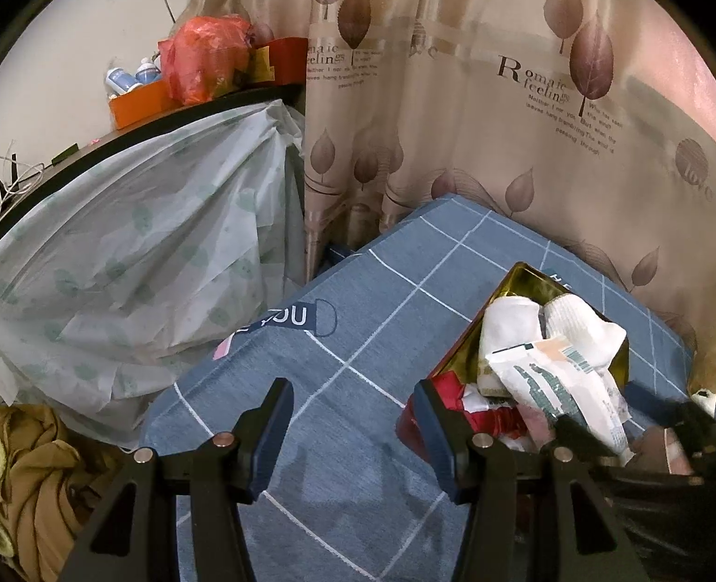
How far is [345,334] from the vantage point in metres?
0.26

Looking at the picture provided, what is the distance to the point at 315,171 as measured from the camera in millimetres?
535

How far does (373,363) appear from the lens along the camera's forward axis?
0.24 metres

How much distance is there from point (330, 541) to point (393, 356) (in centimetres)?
16.6

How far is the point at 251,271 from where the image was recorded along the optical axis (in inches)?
24.20

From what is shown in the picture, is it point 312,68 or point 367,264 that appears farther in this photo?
point 312,68

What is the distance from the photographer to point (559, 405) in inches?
5.48

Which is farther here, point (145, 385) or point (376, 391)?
point (145, 385)

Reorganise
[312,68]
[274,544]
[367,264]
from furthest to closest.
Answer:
[312,68] → [367,264] → [274,544]

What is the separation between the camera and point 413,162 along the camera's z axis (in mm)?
493

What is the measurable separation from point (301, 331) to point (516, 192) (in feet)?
1.44

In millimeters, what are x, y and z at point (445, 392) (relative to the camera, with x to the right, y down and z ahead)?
(64, 73, 191)

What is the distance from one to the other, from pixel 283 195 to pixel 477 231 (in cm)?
44.0

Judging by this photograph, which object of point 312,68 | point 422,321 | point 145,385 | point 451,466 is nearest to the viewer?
point 451,466

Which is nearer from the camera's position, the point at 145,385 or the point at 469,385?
the point at 469,385

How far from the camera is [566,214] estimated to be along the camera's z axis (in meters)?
0.39

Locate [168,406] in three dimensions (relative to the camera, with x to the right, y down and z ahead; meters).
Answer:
(-0.159, 0.095, 0.187)

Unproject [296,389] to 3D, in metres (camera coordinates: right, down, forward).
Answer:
(-0.050, 0.079, 0.218)

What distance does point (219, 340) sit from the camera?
2.097 ft

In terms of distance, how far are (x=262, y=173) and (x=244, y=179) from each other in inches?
1.63

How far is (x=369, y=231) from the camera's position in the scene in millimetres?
723

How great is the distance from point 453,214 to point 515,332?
29.0 cm

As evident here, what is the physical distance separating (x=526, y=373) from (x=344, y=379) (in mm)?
144
